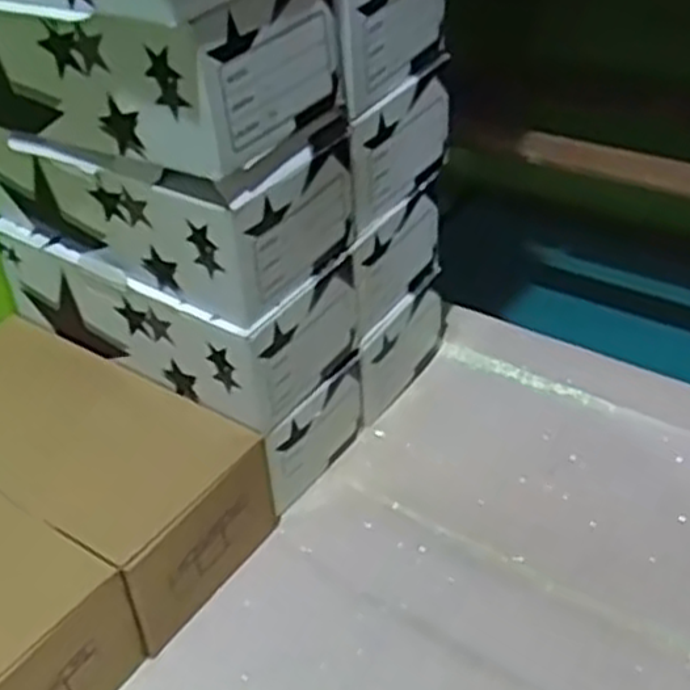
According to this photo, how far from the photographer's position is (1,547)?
1.892 ft

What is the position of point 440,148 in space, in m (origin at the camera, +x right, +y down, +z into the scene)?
(0.073, -0.151, 0.718)

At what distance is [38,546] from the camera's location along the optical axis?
57.6cm

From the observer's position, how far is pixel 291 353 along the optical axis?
637 mm

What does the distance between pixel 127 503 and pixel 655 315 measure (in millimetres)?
758

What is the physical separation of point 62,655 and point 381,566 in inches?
9.06

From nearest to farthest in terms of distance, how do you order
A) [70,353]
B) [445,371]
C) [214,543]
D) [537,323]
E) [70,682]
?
[70,682]
[214,543]
[70,353]
[445,371]
[537,323]

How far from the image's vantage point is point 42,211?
68.0 cm

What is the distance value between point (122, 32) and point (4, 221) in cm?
26.3

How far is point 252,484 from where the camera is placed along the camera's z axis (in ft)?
2.137

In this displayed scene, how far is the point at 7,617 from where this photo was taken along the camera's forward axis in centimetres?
54.0

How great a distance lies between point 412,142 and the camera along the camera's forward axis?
68.5 cm

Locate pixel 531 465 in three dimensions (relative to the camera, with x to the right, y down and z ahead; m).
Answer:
(0.148, 0.095, 0.732)

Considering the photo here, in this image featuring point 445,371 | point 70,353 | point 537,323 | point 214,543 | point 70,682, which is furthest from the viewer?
point 537,323

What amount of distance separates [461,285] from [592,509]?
586 millimetres

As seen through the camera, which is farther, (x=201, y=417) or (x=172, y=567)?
(x=201, y=417)

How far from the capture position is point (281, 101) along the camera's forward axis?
0.547m

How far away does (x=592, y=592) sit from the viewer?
25.52 inches

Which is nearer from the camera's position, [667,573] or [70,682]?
[70,682]

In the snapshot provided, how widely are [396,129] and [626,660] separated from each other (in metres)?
0.393

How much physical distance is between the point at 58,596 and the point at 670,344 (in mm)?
829

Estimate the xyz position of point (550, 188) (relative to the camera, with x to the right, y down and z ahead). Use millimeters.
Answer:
(276, -211, 1257)
